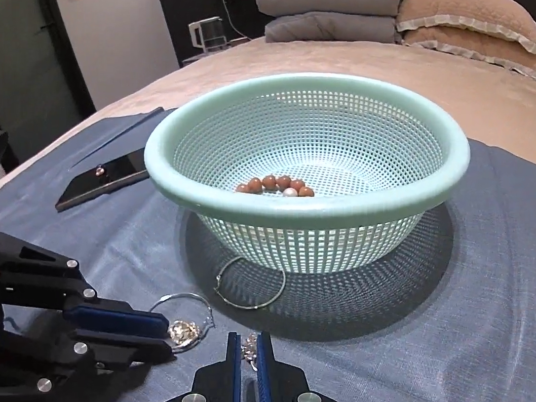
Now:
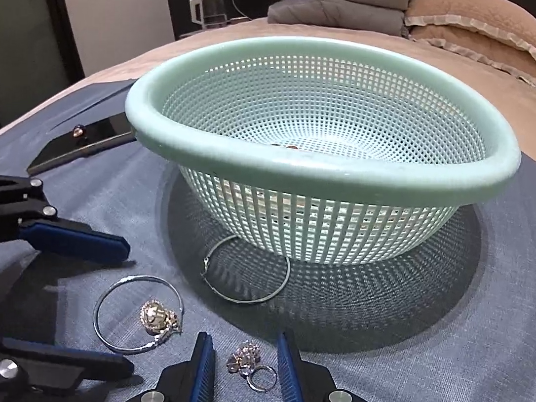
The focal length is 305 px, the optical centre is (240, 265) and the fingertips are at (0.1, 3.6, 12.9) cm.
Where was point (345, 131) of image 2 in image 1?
[334, 155]
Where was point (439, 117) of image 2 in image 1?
[411, 134]
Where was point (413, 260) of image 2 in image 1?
[388, 264]
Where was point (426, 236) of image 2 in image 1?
[397, 242]
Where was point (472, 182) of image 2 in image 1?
[420, 197]
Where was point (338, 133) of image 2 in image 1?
[328, 157]
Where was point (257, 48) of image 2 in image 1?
[253, 89]
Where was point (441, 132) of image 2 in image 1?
[414, 147]
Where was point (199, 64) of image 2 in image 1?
[202, 111]
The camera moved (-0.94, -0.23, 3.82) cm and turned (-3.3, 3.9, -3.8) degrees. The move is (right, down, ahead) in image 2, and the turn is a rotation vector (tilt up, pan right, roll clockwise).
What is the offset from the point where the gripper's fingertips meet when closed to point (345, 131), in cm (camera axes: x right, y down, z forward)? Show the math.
In image 1: (334, 155)
Lens distortion: too large to triangulate
Depth by eye ≈ 21.4 cm
Right of the camera ≈ 8.4 cm
Down from the camera ≈ -10.6 cm
Offset = (right, down, depth) - fingertips = (8.4, -10.6, 21.4) - (0.1, 3.6, 12.9) = (8.3, -14.2, 8.5) cm
If I closed now, would that point be between the fingertips? no
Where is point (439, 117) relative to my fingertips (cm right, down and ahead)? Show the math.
In image 1: (411, 134)
Lens distortion: too large to triangulate
Depth by eye ≈ 15.3 cm
Right of the camera ≈ 13.4 cm
Down from the camera ≈ -9.9 cm
Offset = (right, down, depth) - fingertips = (13.4, -9.9, 15.3) - (0.1, 3.6, 12.9) = (13.3, -13.5, 2.4) cm
If I closed now, would that point be between the fingertips? no
